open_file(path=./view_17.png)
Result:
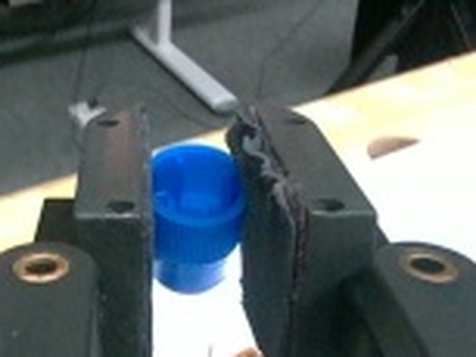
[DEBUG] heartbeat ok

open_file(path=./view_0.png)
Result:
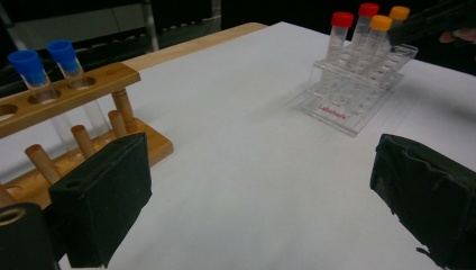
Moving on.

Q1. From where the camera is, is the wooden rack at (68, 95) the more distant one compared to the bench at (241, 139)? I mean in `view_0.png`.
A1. Nope

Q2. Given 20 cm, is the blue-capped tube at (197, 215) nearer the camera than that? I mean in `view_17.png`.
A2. Yep

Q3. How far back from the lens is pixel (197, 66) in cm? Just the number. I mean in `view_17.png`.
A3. 174.1

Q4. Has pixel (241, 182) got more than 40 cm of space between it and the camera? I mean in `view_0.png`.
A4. Nope

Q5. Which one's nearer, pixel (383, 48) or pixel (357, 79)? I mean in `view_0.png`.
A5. pixel (357, 79)

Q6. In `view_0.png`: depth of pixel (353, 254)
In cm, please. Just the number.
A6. 19.3

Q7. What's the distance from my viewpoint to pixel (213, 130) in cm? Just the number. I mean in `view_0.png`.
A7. 30.2

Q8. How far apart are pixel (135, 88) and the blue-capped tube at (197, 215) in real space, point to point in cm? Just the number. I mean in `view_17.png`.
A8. 163.9

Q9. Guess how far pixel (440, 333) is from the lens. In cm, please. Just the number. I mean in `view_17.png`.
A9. 6.5

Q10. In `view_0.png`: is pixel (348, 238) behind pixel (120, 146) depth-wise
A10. Yep

